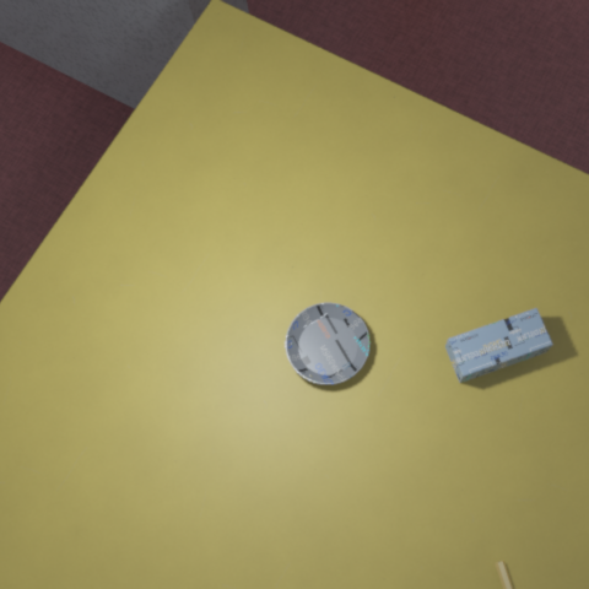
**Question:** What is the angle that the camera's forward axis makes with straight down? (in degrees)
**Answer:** About 18°.

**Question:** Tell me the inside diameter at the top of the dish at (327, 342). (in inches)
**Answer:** About 3.2 in.

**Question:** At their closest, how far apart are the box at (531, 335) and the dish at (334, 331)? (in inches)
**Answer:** About 3.0 in.

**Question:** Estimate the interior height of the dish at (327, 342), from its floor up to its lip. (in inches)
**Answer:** About 0.5 in.

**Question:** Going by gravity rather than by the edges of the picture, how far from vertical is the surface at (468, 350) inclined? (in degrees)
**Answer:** About 90°.

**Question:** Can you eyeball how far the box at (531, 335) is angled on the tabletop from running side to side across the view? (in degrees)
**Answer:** About 18°.

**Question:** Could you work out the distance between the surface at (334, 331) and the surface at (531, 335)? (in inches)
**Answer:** About 7.7 in.

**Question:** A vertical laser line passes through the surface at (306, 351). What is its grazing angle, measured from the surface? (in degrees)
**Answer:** About 88°.

